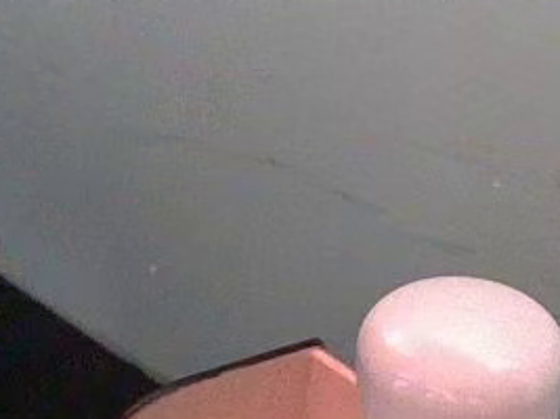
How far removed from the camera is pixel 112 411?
0.541 meters

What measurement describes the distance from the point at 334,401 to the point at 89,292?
1.055 feet

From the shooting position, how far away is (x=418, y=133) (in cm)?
38.9

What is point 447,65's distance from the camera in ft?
1.214

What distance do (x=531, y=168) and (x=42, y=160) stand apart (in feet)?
1.316

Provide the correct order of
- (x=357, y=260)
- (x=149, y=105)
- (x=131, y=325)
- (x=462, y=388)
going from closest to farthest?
(x=462, y=388), (x=357, y=260), (x=149, y=105), (x=131, y=325)

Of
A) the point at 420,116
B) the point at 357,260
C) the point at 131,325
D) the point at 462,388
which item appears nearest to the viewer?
the point at 462,388

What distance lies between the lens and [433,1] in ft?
1.211

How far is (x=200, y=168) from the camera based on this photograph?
0.510 metres

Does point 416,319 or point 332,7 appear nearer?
point 416,319

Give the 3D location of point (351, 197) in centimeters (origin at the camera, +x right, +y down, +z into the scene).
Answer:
(3.8, -0.6, 42.7)

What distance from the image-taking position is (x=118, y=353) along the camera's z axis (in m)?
0.616

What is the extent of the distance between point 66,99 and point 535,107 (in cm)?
36.3

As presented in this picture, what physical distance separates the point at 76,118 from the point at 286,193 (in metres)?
0.202

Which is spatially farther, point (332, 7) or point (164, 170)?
point (164, 170)

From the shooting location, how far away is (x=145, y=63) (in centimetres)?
52.8

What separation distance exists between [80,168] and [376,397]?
50.4cm

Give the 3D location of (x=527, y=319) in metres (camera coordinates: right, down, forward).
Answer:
(0.039, 0.017, 0.125)

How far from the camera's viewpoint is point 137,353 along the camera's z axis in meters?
0.600

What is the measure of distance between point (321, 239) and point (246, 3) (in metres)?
0.134

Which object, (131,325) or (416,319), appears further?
(131,325)

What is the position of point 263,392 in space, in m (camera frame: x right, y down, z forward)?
(-0.006, 0.077, 0.349)

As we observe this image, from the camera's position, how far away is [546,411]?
12.1cm
